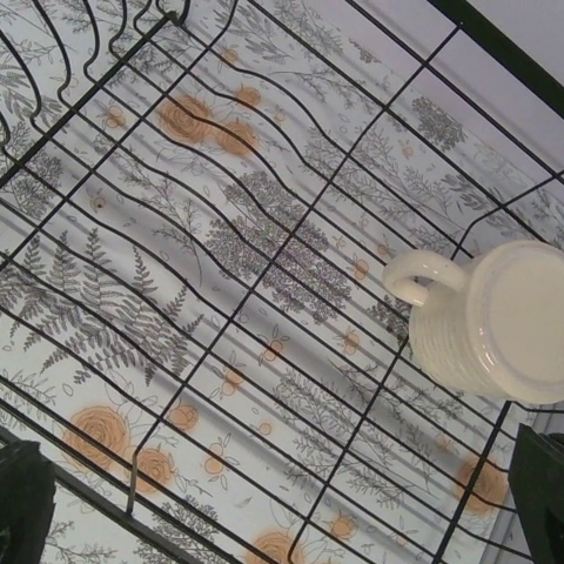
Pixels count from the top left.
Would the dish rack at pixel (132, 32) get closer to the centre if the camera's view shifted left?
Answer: yes
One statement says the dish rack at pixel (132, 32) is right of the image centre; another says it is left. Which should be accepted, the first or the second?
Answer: the second
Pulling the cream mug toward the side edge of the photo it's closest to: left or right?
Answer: right
